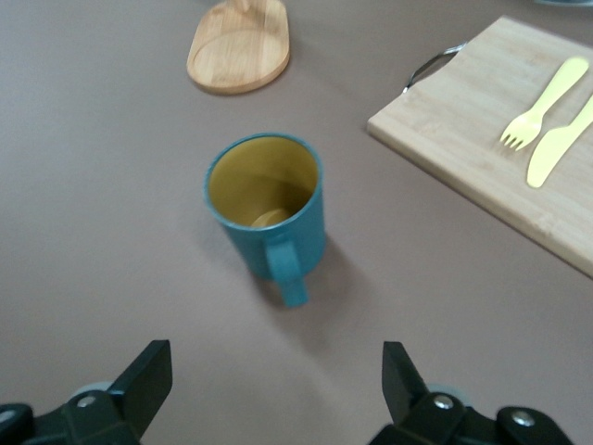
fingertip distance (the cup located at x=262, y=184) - 17 cm.
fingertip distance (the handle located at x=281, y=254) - 8 cm.
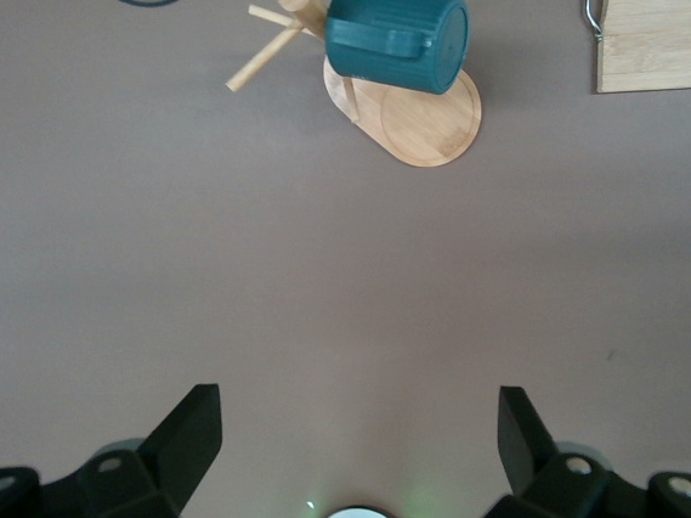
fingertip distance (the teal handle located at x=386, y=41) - 28 cm.
